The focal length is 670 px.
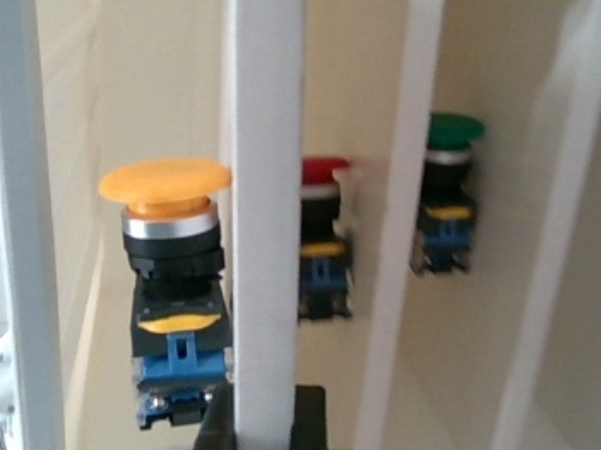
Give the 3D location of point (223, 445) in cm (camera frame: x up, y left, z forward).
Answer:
(-4.4, 1.5, 13.4)

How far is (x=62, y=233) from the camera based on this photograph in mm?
241

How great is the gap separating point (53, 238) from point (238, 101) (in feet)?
0.43

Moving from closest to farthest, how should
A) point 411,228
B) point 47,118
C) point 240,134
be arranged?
1. point 240,134
2. point 47,118
3. point 411,228

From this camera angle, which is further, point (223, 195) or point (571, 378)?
point (571, 378)

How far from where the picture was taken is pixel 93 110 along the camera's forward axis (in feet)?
1.06

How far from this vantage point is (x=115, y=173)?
0.634 feet

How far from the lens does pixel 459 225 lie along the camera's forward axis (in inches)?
13.23

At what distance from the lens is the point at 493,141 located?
317 mm

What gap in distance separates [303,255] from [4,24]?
0.566ft

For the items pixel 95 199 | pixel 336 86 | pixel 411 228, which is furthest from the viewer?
pixel 95 199

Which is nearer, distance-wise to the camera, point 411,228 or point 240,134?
point 240,134

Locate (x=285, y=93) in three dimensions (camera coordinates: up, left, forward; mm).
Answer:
(23, 3, 116)

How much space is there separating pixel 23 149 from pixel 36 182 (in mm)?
11

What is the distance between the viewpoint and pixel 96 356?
322 millimetres

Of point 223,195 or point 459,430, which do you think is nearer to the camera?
point 223,195

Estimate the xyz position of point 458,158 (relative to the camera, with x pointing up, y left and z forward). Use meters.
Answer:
(0.033, -0.078, 0.326)

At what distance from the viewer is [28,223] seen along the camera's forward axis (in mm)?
212

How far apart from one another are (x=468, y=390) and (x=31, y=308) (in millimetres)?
219

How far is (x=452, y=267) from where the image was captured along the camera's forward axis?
1.133ft

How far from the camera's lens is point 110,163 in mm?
358

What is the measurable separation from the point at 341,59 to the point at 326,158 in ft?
0.16

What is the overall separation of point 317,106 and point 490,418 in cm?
17.5
